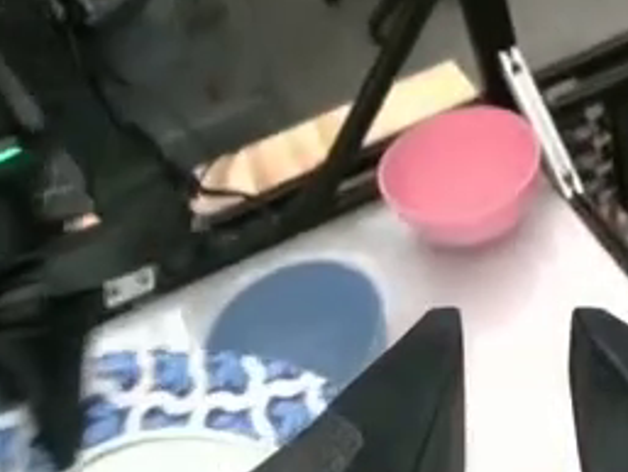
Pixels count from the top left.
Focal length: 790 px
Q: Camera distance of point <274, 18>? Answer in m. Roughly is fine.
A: 3.01 metres or so.
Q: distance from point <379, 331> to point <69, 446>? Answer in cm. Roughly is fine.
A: The distance is about 31 centimetres.
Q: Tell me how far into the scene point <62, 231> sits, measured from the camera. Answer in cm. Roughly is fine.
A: That's 34 centimetres.
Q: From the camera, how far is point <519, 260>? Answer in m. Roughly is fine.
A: It's roughly 0.71 metres from the lens.
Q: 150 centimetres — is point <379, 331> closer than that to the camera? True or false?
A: True
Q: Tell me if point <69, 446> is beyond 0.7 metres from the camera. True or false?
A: False
